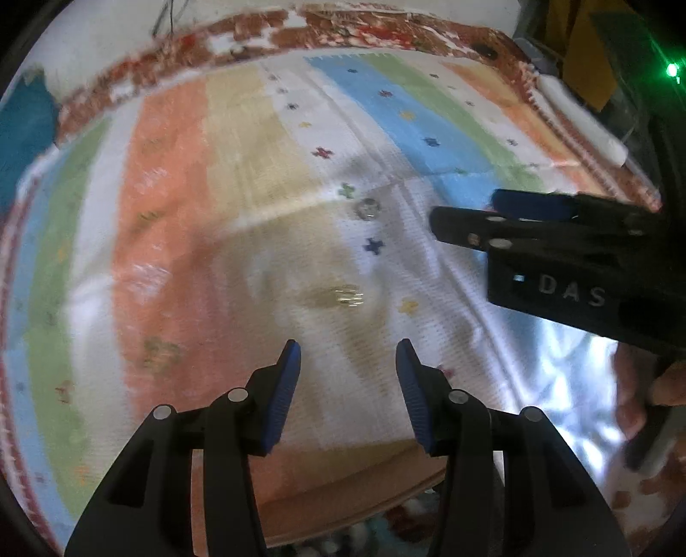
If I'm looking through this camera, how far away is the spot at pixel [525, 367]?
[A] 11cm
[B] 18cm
B
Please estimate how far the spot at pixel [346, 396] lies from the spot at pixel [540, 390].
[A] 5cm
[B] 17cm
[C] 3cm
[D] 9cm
B
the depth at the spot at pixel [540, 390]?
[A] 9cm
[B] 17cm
B
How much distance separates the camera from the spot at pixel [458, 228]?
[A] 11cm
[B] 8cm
A
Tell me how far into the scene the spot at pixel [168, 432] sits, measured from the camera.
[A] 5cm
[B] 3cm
A
